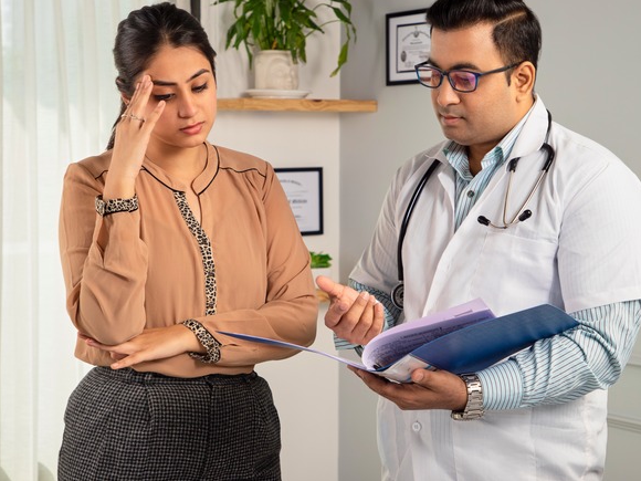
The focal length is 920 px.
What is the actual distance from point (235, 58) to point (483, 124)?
1953 millimetres

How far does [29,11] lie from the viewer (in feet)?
9.76

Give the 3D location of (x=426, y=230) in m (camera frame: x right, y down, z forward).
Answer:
(0.21, -0.02, 1.84)

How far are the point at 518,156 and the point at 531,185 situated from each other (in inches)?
2.4

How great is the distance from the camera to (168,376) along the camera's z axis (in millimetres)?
1897

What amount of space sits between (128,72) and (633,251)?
1055 mm

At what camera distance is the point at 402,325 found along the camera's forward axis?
1462 mm

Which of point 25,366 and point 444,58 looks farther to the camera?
point 25,366

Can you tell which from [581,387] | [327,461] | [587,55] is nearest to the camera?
[581,387]

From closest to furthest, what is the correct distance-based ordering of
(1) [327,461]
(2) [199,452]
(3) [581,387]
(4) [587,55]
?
(3) [581,387] < (2) [199,452] < (4) [587,55] < (1) [327,461]

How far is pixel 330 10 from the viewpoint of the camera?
145 inches

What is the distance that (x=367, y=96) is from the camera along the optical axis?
12.2ft

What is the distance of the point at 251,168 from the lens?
81.4 inches

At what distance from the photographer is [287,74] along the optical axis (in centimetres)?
346

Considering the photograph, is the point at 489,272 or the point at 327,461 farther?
the point at 327,461

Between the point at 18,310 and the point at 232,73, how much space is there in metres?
1.18

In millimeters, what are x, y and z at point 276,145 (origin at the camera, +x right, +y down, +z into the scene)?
(-172, -374, 3631)

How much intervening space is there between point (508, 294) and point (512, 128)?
1.05ft

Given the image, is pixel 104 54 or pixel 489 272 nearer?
pixel 489 272

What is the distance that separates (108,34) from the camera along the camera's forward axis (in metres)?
3.19

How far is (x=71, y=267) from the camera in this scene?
6.11ft

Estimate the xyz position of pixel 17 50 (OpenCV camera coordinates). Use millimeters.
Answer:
(-976, -611, 2974)

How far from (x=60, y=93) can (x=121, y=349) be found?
154cm
